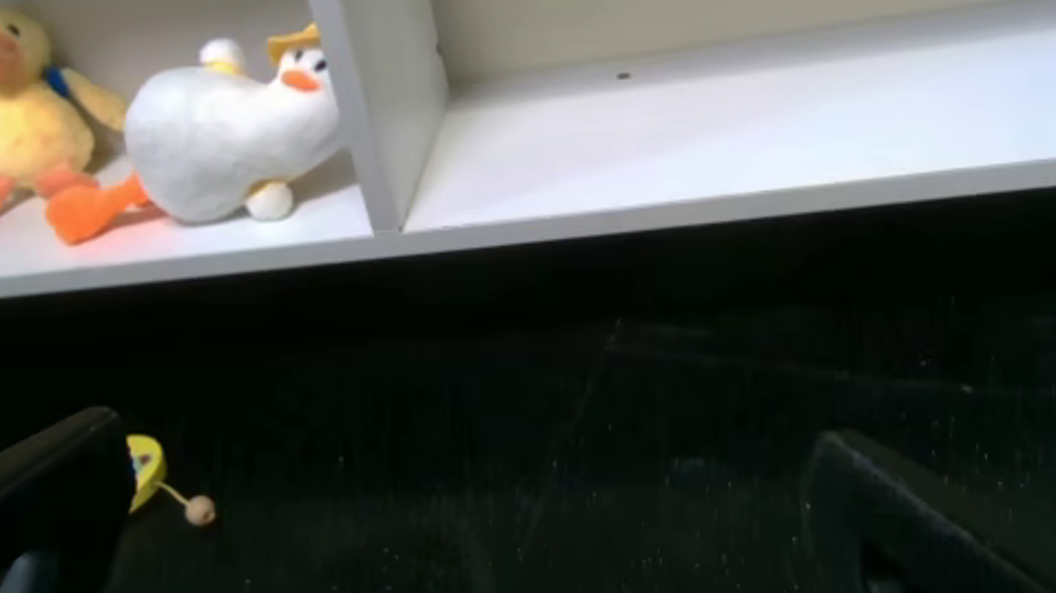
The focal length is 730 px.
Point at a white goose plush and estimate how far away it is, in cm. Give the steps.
Location: (231, 133)
Endpoints: (177, 69), (202, 222)
Size in pixels = √((202 - 177)² + (222 - 69)²) = 155 px
Physical size ≈ 7.5 cm
Depth = focal length · physical size / size in pixels = 730 · 7.5 / 155 = 35.3 cm
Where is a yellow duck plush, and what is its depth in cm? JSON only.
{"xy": [34, 142], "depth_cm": 42.4}
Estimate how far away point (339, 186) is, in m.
0.371
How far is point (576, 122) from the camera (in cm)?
39.6
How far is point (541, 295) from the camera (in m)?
0.408
